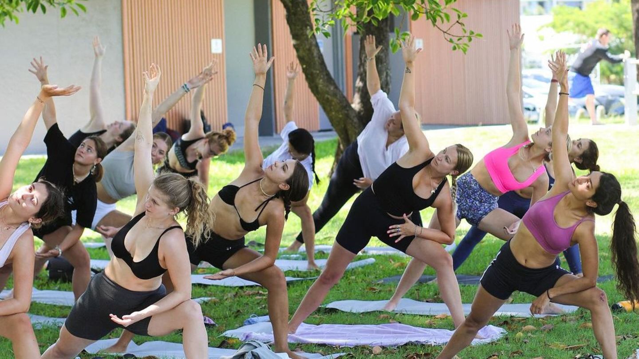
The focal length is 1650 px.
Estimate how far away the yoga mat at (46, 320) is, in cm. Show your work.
Opposite edges: (29, 316), (65, 320)
Physical size ≈ 28.2 cm
Size in pixels = √((65 - 29)² + (320 - 316)²) = 36 px
Depth = focal length × physical size / size in pixels = 1650 × 28.2 / 36 = 1292.5 cm
